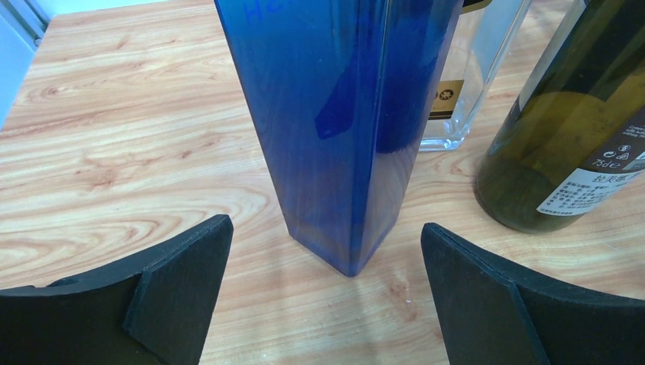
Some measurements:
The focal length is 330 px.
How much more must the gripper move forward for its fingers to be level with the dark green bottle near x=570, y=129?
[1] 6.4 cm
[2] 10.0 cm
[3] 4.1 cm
[3] 4.1 cm

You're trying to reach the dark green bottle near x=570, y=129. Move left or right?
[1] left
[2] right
[2] right

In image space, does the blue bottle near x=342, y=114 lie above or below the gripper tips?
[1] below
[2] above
[2] above

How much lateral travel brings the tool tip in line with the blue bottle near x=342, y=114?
right 0.5 cm

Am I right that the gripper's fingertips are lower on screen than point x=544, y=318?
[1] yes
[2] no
[2] no

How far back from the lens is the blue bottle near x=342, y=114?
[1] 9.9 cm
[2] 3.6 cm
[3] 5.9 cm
[1] 9.9 cm

